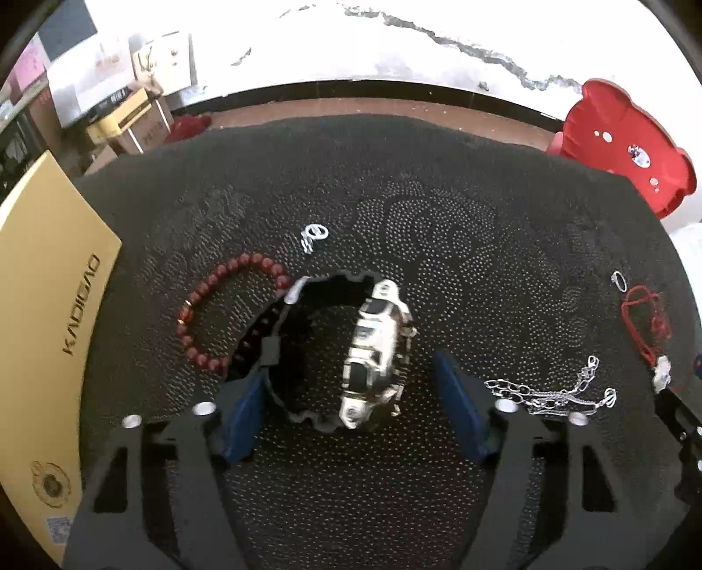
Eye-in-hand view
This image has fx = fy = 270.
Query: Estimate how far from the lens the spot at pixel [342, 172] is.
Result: approximately 18.2cm
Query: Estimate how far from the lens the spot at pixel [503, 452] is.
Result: approximately 5.2cm
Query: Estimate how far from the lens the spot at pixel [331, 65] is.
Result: approximately 97.3cm
